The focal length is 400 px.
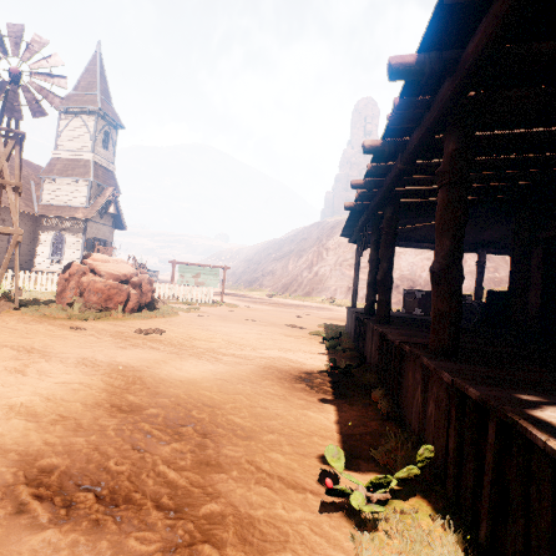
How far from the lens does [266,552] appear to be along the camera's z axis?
7.80 ft

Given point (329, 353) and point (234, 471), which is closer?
point (234, 471)

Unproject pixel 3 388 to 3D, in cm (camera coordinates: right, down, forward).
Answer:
(-330, 132, 471)

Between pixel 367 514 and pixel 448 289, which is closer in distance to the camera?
pixel 367 514

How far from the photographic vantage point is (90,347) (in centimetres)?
765

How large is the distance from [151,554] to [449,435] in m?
2.36

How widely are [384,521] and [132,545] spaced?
1.64m

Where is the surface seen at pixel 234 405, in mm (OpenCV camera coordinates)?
(-538, 1570, 4974)

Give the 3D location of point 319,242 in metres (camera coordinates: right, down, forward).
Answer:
(6.48, -5.66, 62.86)

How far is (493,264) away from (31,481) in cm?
5112

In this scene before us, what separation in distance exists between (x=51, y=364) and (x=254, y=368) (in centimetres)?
332

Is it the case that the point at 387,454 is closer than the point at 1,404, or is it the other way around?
the point at 387,454

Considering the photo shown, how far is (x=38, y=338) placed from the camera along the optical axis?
7.87 meters

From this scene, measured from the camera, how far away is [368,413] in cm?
530

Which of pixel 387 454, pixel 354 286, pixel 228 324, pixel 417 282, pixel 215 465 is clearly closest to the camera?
pixel 215 465

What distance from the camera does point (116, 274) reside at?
523 inches

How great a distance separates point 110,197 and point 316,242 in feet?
126

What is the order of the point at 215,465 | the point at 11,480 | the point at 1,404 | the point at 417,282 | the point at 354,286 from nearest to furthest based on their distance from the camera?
the point at 11,480, the point at 215,465, the point at 1,404, the point at 354,286, the point at 417,282

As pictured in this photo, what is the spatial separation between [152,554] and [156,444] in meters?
1.49

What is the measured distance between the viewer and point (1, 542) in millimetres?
2210

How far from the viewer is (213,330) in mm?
11841

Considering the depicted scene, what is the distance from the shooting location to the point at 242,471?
3.32 m

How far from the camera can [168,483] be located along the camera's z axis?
3033 millimetres
